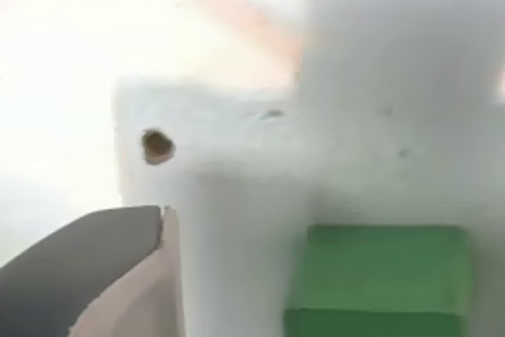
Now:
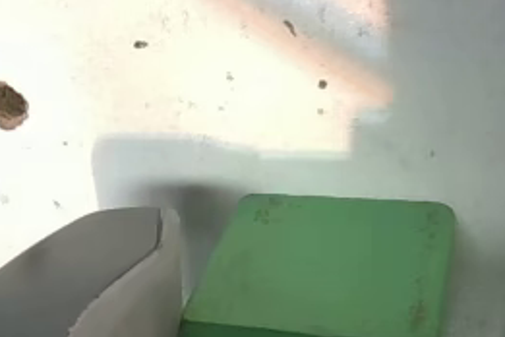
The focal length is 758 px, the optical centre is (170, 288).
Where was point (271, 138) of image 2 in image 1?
[359, 188]
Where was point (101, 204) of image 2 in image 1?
[216, 227]
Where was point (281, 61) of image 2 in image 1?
[376, 134]
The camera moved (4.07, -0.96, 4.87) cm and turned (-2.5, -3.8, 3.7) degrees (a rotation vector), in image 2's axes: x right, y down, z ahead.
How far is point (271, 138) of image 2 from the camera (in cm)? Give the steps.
In image 1: (359, 188)
Lens distortion: small
Without the rotation = (359, 188) rotated by (2.5, 3.8, -3.7) degrees = (407, 138)
Shift in x = 407 - 271 = 136 px
Pixels from centre = 407 - 170 = 237 px
Depth = (focal length · move right - pixels from centre · move ahead) / shift = (758 · 4.07 - 237 · 4.87) / 136 = (3085.06 - 1154.19) / 136 = 1930.87 / 136 = 14.2 cm
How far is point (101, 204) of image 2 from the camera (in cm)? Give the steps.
In image 1: (216, 227)
Lens distortion: small
Without the rotation = (216, 227) rotated by (2.5, 3.8, -3.7) degrees = (262, 189)
Shift in x = 262 - 101 = 161 px
Pixels from centre = 262 - 170 = 92 px
Depth = (focal length · move right - pixels from centre · move ahead) / shift = (758 · 4.07 - 92 · 4.87) / 161 = (3085.06 - 448.04) / 161 = 2637.02 / 161 = 16.4 cm
